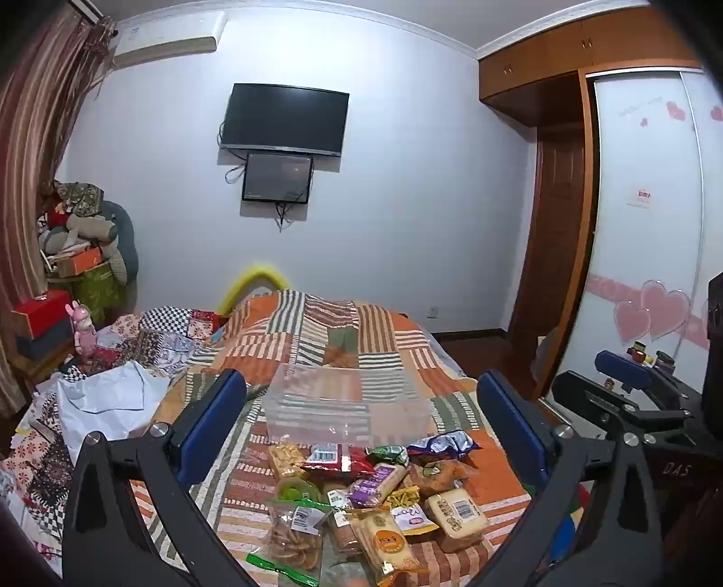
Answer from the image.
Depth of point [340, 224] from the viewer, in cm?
172.4 centimetres
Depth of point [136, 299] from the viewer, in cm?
141.4 centimetres
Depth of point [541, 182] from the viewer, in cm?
192.2 centimetres
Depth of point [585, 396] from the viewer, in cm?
9.7 centimetres
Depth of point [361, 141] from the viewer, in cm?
159.2 centimetres
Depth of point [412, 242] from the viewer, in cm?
191.1 centimetres
